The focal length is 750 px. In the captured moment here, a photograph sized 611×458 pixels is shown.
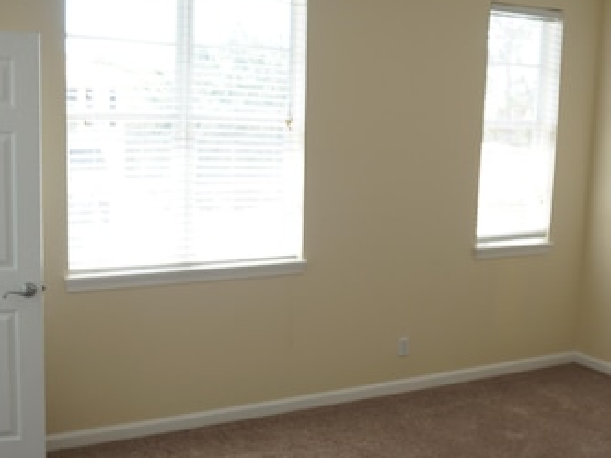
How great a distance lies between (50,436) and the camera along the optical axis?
3784 mm

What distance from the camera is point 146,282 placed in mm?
3940

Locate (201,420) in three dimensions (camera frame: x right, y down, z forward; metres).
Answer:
(-0.58, 1.06, 4.19)

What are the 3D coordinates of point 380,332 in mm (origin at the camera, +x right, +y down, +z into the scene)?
(463, 643, 4743)

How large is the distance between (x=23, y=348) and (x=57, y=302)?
391 millimetres

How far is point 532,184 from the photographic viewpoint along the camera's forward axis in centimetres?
528

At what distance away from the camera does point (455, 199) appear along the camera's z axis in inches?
193

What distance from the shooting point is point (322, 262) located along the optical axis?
4.47m

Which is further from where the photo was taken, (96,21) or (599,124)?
(599,124)

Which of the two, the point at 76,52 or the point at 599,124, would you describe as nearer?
the point at 76,52

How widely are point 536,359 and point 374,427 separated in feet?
5.59

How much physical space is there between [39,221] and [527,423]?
9.60ft

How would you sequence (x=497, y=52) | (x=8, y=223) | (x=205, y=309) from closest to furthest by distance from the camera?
1. (x=8, y=223)
2. (x=205, y=309)
3. (x=497, y=52)

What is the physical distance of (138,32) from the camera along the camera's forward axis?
3792mm

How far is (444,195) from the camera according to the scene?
15.9ft

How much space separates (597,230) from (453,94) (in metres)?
1.55

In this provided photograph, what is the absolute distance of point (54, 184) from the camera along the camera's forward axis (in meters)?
3.65

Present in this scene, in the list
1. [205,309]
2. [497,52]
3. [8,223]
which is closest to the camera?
[8,223]

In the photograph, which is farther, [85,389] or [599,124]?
[599,124]

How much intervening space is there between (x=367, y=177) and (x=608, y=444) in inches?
78.0

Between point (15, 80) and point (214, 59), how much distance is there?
3.71 feet

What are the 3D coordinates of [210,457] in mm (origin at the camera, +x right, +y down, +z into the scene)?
(-481, 1152, 3814)

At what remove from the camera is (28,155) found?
3.29 meters
